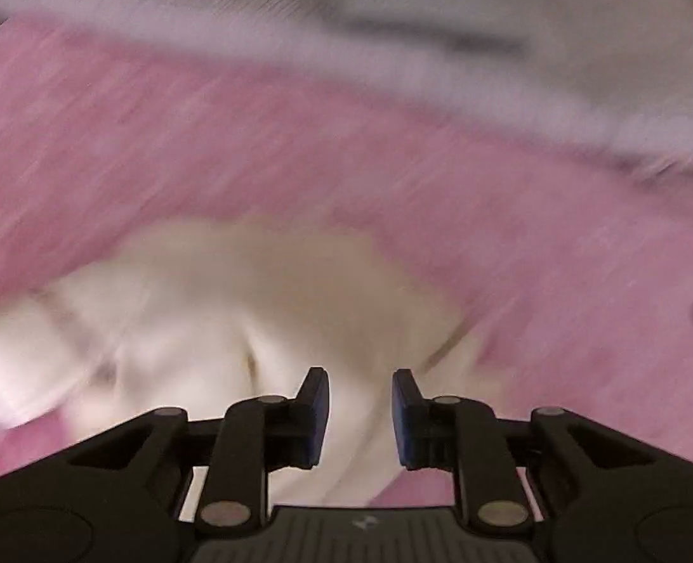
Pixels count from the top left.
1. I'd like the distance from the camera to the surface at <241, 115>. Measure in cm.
Somewhere near 77.5 centimetres.
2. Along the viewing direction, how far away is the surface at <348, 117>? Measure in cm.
Estimated at 81.6 centimetres.
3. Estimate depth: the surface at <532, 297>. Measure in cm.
Roughly 66.8 centimetres from the viewpoint.
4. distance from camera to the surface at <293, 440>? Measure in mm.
About 101 millimetres.
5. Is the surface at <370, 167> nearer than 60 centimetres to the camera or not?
no
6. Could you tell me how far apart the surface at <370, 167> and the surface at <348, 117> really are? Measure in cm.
My estimate is 13.0 centimetres.
